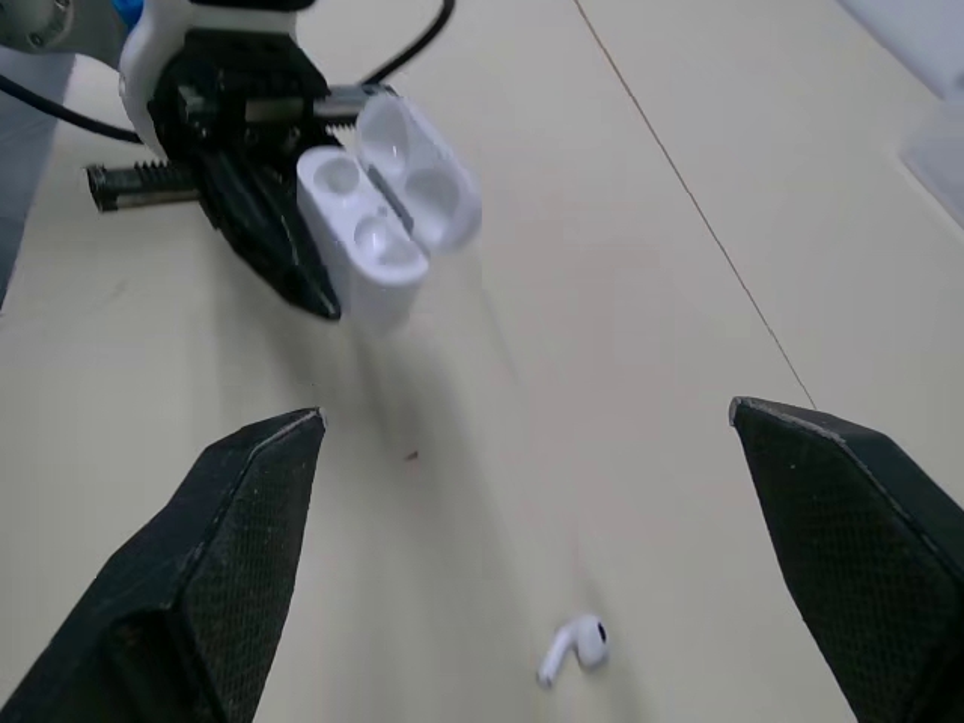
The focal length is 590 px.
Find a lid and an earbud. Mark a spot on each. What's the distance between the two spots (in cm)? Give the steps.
Lid: at (413, 166), depth ≈ 17.4 cm
Earbud: at (583, 636), depth ≈ 22.4 cm
Difference across the image ≈ 17.4 cm
Depth difference = 22.4 - 17.4 = 5.0 cm
Distance = √(difference across the image² + depth difference²) = √(17.4² + 5.0²) = 18.1 cm
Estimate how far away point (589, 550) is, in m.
0.244
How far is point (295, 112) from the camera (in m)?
0.191
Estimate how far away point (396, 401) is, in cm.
26.3
